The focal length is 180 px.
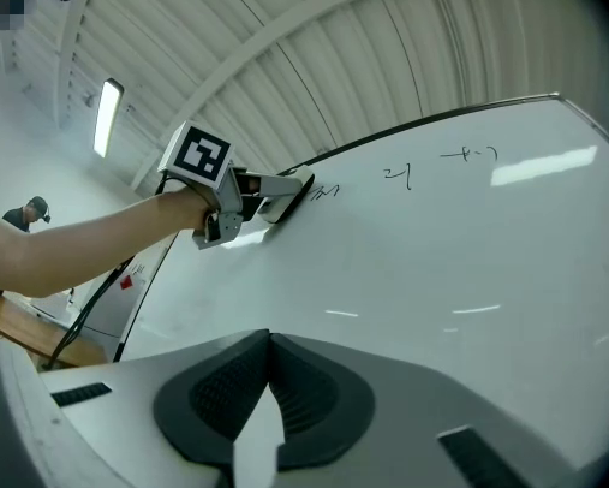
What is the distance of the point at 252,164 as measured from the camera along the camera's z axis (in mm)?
1697

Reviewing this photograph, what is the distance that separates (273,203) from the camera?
0.278 m

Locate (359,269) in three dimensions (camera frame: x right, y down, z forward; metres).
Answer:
(0.059, 0.027, 0.192)

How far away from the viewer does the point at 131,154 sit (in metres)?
1.427

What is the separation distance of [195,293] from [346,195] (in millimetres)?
338

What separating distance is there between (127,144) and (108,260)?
237.6cm

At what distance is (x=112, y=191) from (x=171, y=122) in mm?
1562

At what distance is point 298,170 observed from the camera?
0.956 ft

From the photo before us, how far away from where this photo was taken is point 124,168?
159.7 centimetres

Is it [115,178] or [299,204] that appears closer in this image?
[299,204]

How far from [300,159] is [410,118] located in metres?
0.957

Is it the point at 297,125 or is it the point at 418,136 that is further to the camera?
the point at 297,125

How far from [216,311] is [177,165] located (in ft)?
0.735

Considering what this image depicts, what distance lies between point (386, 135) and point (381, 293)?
0.271 m

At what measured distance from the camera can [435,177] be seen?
20.0 cm

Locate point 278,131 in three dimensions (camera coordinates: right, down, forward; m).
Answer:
(-0.197, -0.947, 1.373)

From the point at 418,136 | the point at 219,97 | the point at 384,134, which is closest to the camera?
the point at 418,136

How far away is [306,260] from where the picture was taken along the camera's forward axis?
234 millimetres

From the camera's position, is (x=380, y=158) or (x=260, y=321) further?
(x=380, y=158)

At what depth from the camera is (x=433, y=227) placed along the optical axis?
0.173 metres

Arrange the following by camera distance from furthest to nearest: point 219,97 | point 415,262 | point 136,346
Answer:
point 219,97, point 136,346, point 415,262

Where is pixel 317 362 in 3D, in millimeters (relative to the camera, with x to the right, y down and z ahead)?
(7, 52, 73)

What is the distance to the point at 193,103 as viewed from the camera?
3.340 feet
